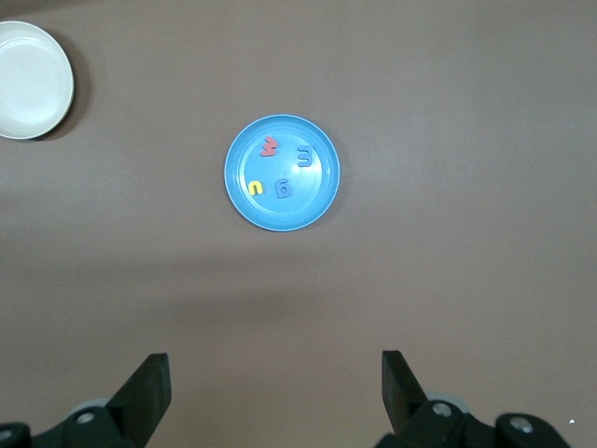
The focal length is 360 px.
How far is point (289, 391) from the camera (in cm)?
67.0
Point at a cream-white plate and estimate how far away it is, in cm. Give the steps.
Position in the image: (32, 79)
Edges: (37, 26), (37, 137)
Size in the image = 137 - 26 = 111 px
Physical size ~ 19.1 cm
Distance = focal length * physical size / size in the image = 360 * 19.1 / 111 = 61.9 cm
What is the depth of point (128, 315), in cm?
67.1
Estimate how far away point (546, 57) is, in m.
0.61
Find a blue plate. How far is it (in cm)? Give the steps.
Position in the image: (280, 211)
Edges: (224, 173), (340, 173)
Size in the image = 340 - 224 = 116 px
Physical size ~ 20.0 cm
Distance = focal length * physical size / size in the image = 360 * 20.0 / 116 = 62.1 cm
